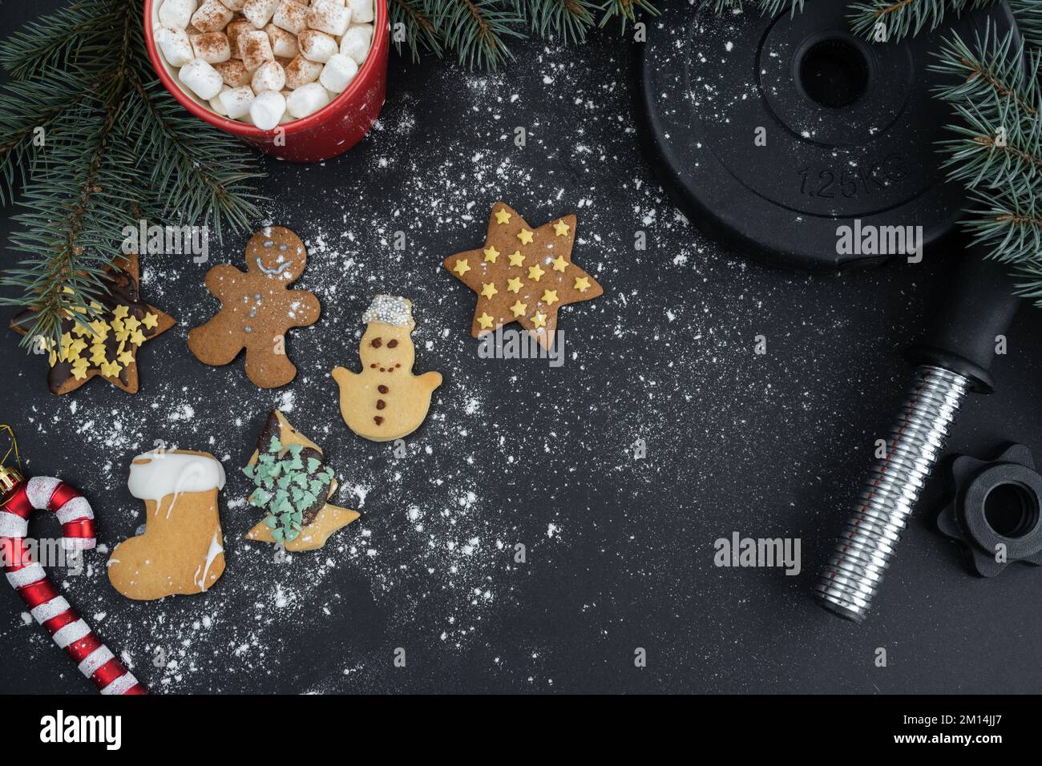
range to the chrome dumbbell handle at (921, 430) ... 17.2 in.
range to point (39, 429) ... 18.6 in.
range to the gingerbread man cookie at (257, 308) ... 18.3 in.
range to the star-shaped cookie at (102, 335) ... 18.3 in.
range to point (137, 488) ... 18.1 in.
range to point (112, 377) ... 18.4 in.
